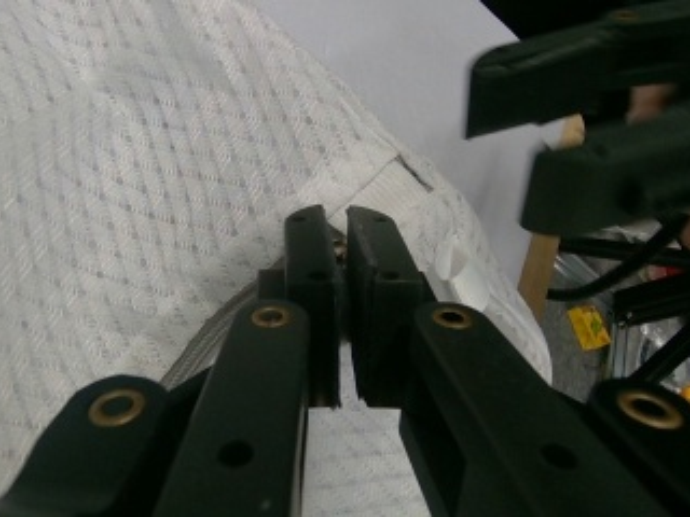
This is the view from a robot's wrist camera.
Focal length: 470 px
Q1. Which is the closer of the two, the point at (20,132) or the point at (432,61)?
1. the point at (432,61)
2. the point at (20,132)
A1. 2

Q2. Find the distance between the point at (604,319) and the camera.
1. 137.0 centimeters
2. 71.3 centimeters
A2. 1

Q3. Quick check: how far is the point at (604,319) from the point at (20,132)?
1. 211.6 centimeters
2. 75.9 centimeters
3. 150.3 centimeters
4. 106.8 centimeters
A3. 3

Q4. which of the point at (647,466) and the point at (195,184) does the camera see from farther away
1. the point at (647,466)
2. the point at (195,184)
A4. 2

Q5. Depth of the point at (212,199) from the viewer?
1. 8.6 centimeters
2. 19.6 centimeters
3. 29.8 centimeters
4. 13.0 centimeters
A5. 4

